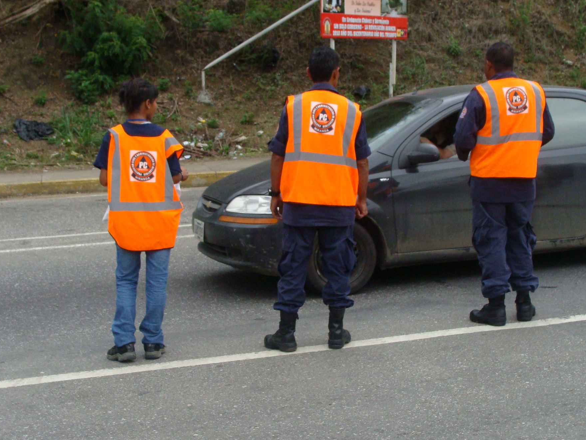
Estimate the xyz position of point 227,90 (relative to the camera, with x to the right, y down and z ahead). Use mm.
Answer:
(-1477, -2924, 16210)

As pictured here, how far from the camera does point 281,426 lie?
3.53m

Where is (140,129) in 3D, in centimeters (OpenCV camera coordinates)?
(-89, -53, 418)

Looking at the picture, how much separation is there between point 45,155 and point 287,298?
33.2 feet

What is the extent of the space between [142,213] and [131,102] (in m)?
0.65

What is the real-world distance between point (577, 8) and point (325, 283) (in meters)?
17.1

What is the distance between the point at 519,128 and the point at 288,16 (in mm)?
11867

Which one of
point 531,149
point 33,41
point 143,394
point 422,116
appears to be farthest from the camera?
point 33,41

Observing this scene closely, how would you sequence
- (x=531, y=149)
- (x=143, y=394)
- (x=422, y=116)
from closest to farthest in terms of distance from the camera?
1. (x=143, y=394)
2. (x=531, y=149)
3. (x=422, y=116)

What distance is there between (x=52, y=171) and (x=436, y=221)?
8.71 m

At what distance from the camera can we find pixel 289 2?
16.9 m

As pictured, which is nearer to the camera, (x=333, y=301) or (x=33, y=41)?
(x=333, y=301)

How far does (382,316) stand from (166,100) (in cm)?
1134

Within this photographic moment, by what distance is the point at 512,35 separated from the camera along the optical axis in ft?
60.3

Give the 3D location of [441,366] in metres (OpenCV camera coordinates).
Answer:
(0.88, 0.86, 4.24)

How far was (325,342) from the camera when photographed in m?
4.68

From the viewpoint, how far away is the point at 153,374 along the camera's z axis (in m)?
4.21

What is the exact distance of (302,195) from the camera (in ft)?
13.9

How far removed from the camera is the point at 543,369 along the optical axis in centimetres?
417

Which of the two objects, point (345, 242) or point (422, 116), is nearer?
point (345, 242)

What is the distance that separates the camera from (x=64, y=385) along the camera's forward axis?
407cm

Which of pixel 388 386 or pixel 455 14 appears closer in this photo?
pixel 388 386

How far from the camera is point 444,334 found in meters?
4.77
